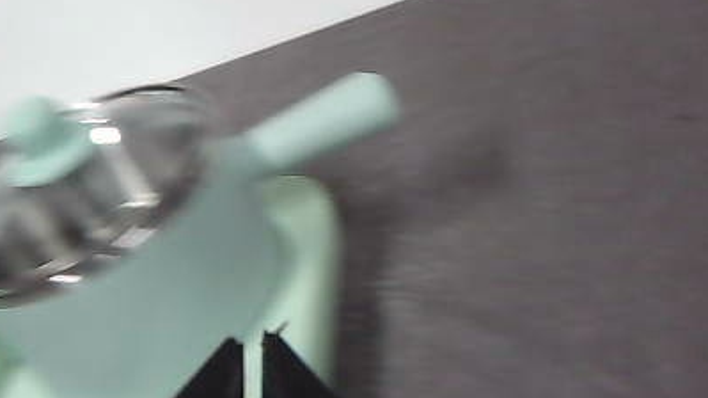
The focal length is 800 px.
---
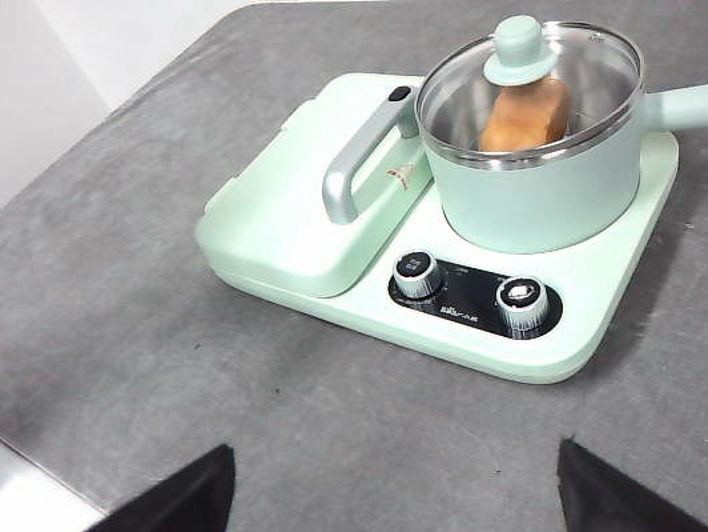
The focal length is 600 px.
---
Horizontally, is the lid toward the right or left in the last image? Right
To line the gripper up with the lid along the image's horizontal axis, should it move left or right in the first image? Left
